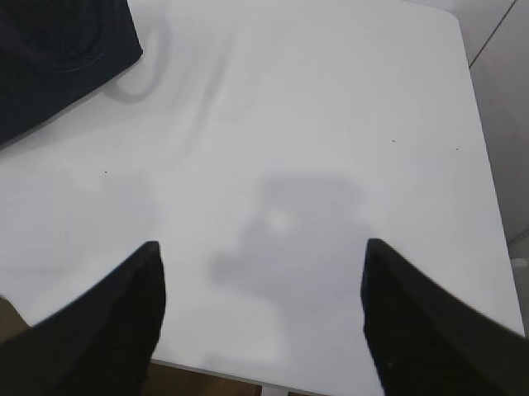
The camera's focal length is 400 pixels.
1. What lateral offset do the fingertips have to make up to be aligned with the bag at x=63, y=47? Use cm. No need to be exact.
16cm left
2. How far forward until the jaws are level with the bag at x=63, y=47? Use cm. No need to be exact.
27cm
